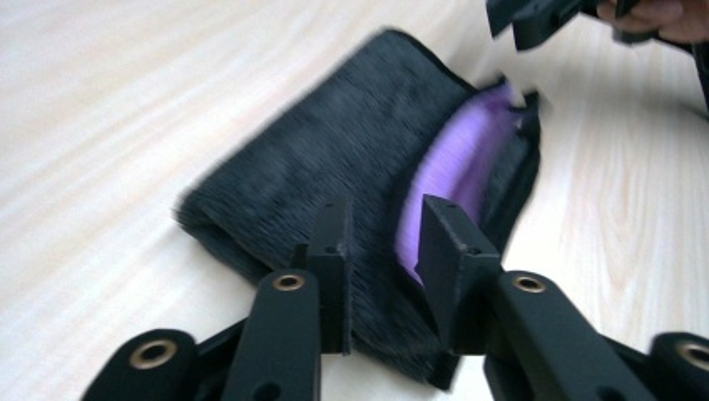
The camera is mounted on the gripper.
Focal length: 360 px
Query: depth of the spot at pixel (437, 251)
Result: approximately 9.1 cm
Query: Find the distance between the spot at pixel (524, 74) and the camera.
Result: approximately 32.3 cm
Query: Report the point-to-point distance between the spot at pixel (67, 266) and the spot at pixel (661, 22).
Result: approximately 37.9 cm
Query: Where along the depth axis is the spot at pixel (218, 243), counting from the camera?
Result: approximately 17.3 cm
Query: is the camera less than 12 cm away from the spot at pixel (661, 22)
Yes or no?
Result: no
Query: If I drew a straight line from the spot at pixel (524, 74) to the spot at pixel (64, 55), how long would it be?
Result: approximately 36.4 cm
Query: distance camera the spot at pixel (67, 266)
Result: approximately 16.8 cm
